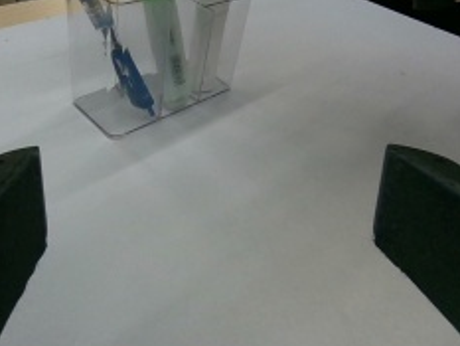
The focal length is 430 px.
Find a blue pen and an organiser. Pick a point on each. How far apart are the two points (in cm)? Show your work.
Blue pen: pixel (133, 84), depth ≈ 28.9 cm
Organiser: pixel (154, 42), depth ≈ 28.0 cm
Gap across the image ≈ 3.0 cm
Depth gap = 28.9 - 28.0 = 0.9 cm
Total distance = sqrt(gap across the image^2 + depth gap^2) = sqrt(3.0^2 + 0.9^2) = 3.1 cm
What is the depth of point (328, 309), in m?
0.222
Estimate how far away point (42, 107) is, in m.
0.329
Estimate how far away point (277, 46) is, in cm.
45.3
